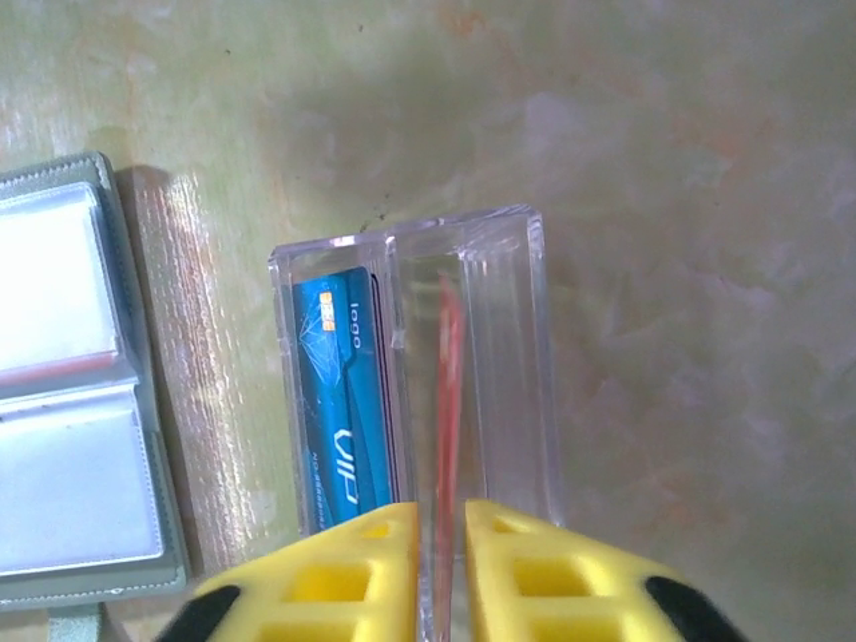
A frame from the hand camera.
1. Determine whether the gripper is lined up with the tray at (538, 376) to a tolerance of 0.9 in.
No
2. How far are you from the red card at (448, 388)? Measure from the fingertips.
3.0 in
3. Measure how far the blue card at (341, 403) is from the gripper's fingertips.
2.3 in
